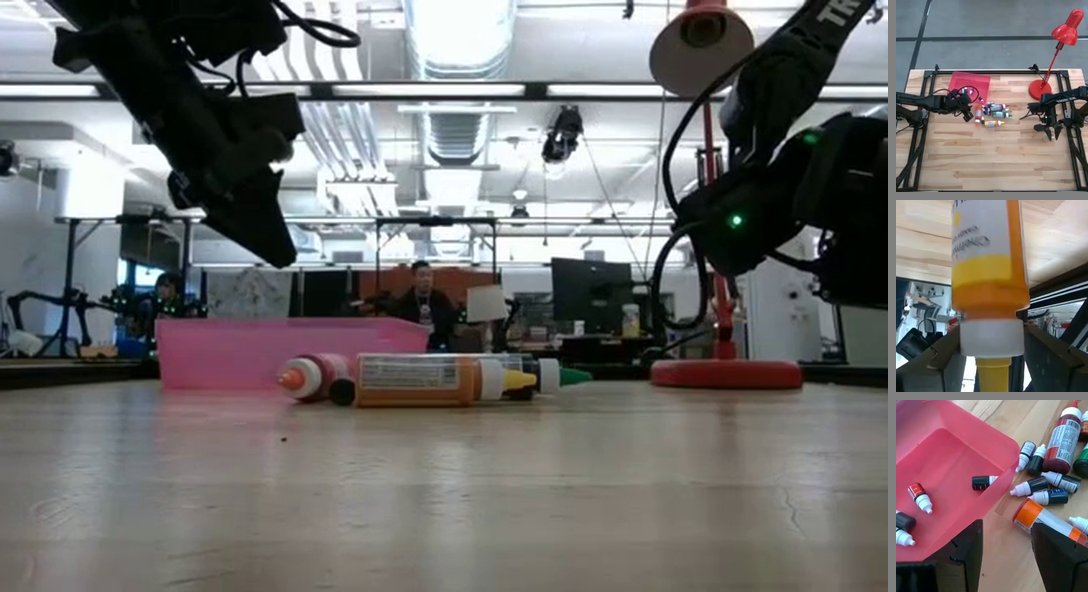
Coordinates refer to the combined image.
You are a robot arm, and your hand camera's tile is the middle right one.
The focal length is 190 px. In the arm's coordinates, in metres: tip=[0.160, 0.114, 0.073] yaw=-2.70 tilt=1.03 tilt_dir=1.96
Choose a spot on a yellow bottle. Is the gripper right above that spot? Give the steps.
Yellow bottle: pixel (987, 274)
Spot straight below the gripper: (1009, 202)
Error right in the image ≈ -0.010 m
Error up in the image ≈ 0.030 m (measured parallel to the ground, though from here the point appears below the landing spot)
Image right, in the arm's axes = (cos(yaw), sin(yaw)) = (cos(-2.70), sin(-2.70)) = (-0.904, -0.427)
Image up, in the arm's axes = (-sin(yaw), cos(yaw)) = (0.427, -0.904)
Move = error right · image right + error up · image up = -0.010 · (-0.904, -0.427) + 0.030 · (0.427, -0.904) = (0.022, -0.023) m
Target = tip + move = (0.160, 0.114) + (0.022, -0.023) = (0.182, 0.091) m
Distance to move = √(0.022² + (-0.023)²) = 0.032 m
Lined up (within 0.02 m)? 0.032 ≥ 0.02, so no
